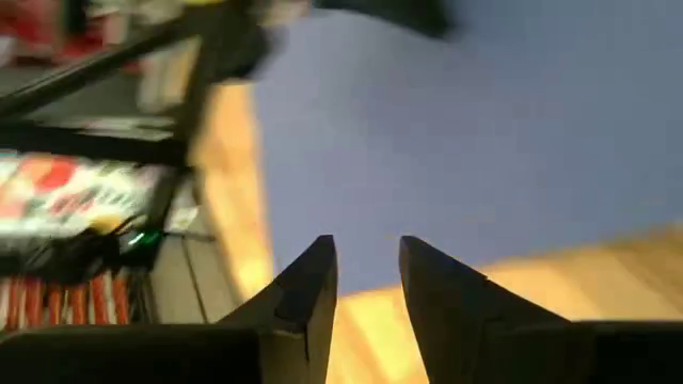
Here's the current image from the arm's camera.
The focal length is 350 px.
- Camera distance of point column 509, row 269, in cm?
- Roughly 17.0 cm from the viewpoint.
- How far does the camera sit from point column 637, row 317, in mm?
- It's roughly 134 mm from the lens.
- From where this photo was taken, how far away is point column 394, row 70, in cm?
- The depth is 22.9 cm.
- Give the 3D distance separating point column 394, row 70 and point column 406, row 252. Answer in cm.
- Roughly 16.5 cm in a straight line.
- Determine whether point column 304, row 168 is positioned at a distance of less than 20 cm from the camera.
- no
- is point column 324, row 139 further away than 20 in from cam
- no
